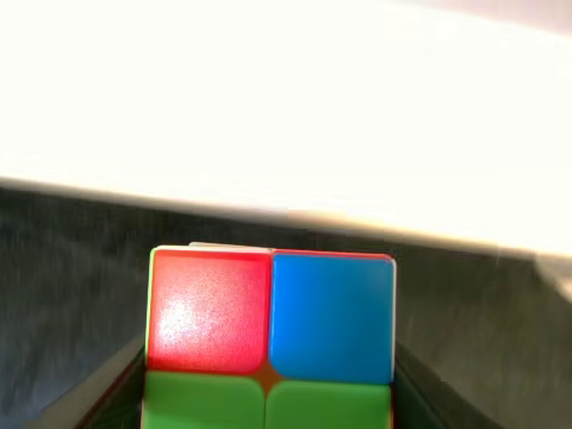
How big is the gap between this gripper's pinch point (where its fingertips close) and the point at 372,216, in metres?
0.124

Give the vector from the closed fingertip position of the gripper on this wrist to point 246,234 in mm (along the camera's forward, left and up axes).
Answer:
(183, 25, 17)

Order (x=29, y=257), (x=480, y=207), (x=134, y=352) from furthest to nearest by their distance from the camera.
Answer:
(x=29, y=257)
(x=480, y=207)
(x=134, y=352)

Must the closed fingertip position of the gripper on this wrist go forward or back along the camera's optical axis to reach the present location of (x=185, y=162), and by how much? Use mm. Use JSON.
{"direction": "forward", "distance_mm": 98}

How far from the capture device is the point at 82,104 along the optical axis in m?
0.198

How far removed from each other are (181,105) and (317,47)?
9.2 centimetres

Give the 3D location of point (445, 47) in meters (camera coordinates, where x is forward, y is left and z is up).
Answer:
(0.260, -0.104, 0.109)

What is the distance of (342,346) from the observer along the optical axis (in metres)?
0.076

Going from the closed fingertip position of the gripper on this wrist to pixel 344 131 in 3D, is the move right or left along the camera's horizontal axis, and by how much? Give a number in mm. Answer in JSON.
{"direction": "right", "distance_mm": 38}

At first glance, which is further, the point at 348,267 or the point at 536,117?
the point at 536,117

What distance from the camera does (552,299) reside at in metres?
0.305

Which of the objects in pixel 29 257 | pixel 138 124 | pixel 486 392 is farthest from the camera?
pixel 486 392

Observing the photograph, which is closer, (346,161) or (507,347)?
(346,161)

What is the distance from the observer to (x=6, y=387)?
0.731 feet

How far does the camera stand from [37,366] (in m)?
0.230

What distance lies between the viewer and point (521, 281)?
0.306 metres

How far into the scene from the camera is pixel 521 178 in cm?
24.1

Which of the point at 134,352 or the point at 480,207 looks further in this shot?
the point at 480,207

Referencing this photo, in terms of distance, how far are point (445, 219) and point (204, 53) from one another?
165mm

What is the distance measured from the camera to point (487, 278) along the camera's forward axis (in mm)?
303

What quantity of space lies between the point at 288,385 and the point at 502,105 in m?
0.248

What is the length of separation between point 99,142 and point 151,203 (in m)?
0.041

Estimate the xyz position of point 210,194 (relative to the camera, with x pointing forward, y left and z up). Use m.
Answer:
(0.194, 0.038, 0.010)

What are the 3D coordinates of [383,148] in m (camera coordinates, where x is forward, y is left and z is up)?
(0.225, -0.055, 0.037)

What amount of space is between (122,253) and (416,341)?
0.213m

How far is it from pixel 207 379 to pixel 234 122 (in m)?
0.159

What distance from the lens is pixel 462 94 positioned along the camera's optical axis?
25.1 centimetres
